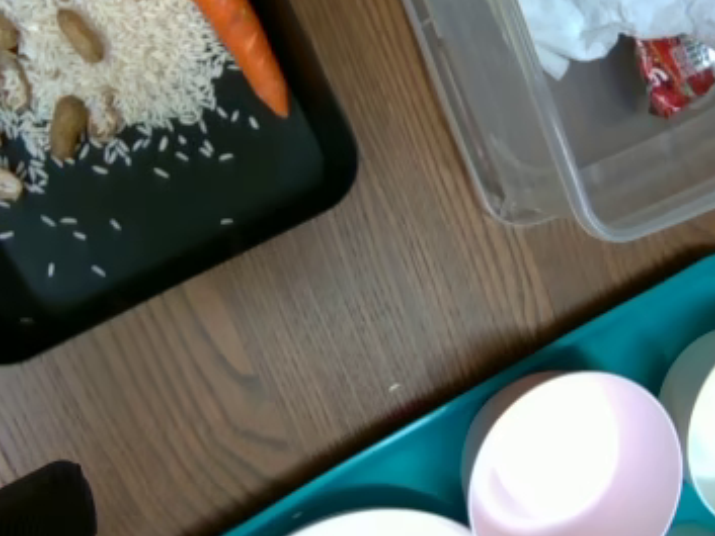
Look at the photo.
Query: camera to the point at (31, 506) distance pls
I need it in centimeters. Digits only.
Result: 8.4
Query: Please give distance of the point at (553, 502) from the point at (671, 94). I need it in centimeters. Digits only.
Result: 23.1
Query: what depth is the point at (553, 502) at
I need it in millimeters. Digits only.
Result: 364
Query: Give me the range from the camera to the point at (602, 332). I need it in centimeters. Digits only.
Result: 36.6
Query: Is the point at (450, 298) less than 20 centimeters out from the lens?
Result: no
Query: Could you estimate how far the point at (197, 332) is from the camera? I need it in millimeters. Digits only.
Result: 329
